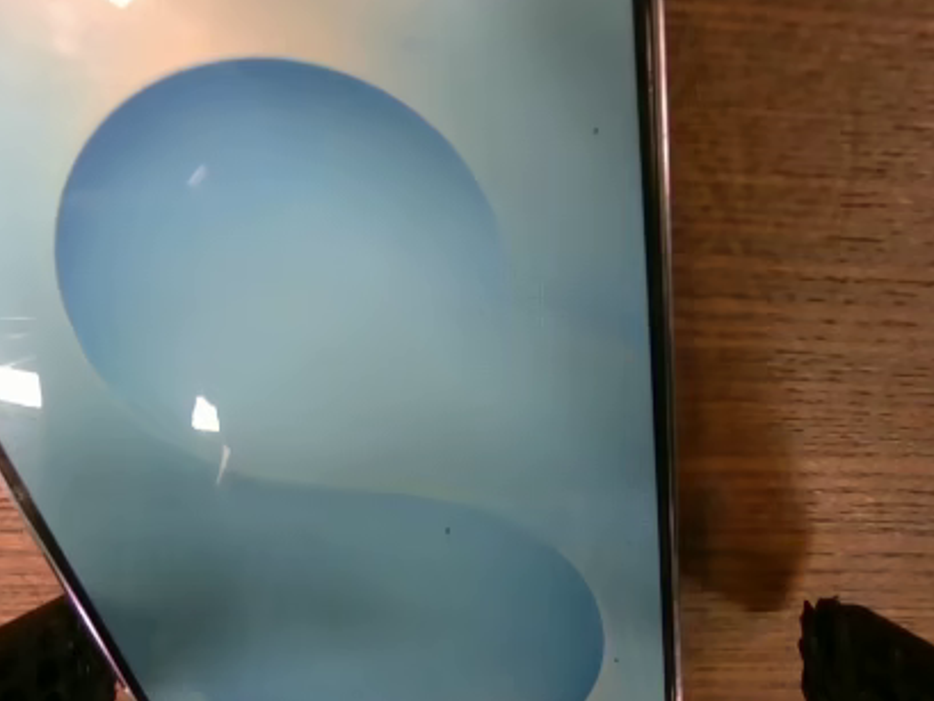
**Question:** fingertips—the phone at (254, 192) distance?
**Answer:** Estimated at 2.4 in.

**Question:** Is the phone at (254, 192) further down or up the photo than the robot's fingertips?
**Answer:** The phone at (254, 192) is further up in the photo.

